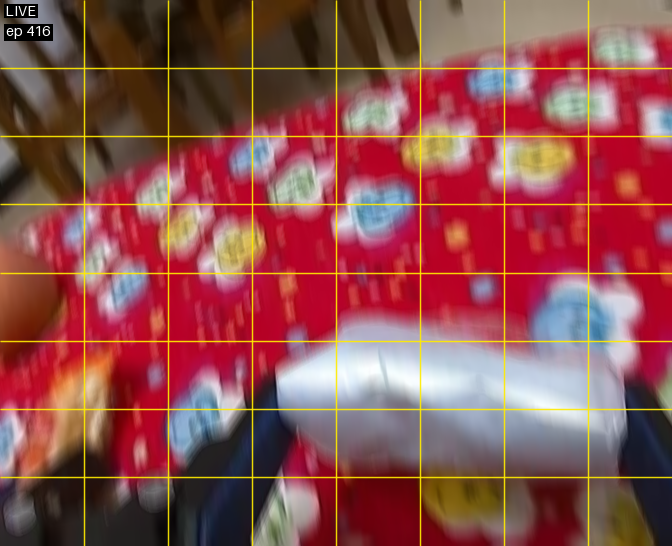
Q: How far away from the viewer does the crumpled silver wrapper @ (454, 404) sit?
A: approximately 9.3cm
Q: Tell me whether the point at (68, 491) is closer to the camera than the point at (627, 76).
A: yep
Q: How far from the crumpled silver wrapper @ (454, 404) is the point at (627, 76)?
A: approximately 22.1cm
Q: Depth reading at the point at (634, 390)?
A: approximately 9.1cm
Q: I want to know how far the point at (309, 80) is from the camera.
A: approximately 157.5cm
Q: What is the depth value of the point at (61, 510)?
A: approximately 14.9cm
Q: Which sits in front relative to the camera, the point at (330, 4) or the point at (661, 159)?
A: the point at (661, 159)
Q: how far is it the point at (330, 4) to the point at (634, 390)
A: approximately 216.3cm
